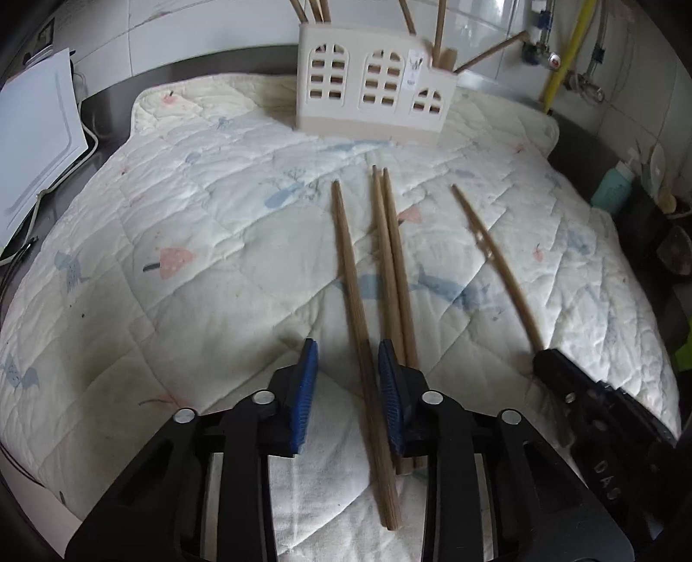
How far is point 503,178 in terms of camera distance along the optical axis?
28.3 centimetres

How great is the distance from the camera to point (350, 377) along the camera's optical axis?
0.121 metres

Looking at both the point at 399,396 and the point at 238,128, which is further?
the point at 238,128

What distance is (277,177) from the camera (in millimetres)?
216

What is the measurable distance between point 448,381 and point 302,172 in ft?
0.669

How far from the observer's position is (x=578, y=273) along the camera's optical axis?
188 millimetres

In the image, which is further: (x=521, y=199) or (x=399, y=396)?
(x=521, y=199)

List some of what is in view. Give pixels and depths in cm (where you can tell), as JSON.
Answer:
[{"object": "holder", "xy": [374, 92], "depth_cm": 24.8}, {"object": "white board", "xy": [30, 143]}]

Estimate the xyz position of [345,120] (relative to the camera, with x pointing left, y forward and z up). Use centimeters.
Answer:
(0.4, 27.7, 18.8)

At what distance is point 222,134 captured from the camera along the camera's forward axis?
0.904ft

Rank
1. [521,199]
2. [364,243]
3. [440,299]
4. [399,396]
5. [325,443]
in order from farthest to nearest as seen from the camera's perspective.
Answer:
1. [521,199]
2. [364,243]
3. [440,299]
4. [325,443]
5. [399,396]

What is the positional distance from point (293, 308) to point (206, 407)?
70mm

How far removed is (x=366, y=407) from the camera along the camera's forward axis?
0.112m

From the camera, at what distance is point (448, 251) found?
18.0cm

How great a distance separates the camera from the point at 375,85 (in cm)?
24.1

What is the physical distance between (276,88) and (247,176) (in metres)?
0.207

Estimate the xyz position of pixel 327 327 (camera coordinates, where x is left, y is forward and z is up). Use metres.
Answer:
(0.011, 0.136, -0.025)

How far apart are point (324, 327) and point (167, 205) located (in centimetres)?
17.4
